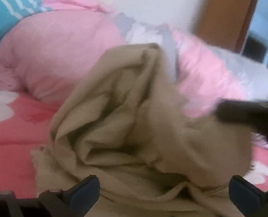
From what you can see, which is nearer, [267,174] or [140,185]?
[140,185]

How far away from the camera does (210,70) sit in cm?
57.3

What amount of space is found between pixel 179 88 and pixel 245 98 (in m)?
0.19

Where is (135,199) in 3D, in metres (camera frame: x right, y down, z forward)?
(0.001, 0.094, 0.223)

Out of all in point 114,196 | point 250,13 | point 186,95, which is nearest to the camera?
point 114,196

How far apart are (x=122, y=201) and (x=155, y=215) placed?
1.61 inches

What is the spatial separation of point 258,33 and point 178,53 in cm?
257.4

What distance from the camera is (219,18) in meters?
2.37

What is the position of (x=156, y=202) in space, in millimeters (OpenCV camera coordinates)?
(22, 99, 224)

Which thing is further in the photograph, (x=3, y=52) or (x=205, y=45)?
(x=205, y=45)

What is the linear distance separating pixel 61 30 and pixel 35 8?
8.6 centimetres

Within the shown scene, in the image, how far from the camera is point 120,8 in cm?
237.2

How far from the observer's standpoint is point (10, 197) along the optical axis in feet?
0.28

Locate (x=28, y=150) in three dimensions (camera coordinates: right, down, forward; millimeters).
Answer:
(-149, 56, 292)

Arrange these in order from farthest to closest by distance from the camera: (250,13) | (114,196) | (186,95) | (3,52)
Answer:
1. (250,13)
2. (186,95)
3. (3,52)
4. (114,196)

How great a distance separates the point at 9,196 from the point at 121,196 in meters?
0.15

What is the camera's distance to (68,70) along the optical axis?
1.497 feet

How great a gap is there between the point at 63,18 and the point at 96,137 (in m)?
0.35

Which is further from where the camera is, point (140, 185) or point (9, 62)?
point (9, 62)

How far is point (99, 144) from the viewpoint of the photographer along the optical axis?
0.23 metres

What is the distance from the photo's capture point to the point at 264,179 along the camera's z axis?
0.42m

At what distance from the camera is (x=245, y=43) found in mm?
2668

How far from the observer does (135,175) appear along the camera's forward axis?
0.24 meters
